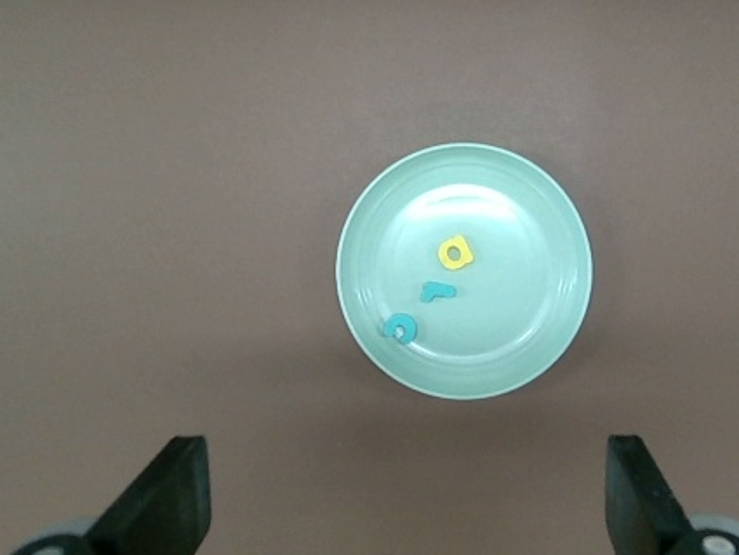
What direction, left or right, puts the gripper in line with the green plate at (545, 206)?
right
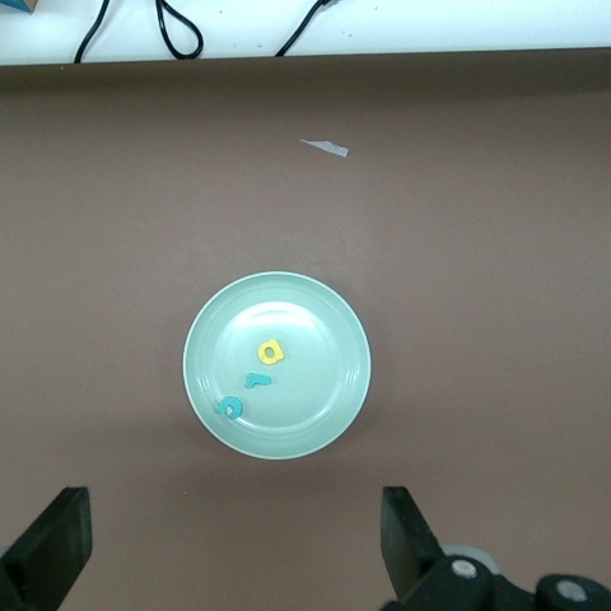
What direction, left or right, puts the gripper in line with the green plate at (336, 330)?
right
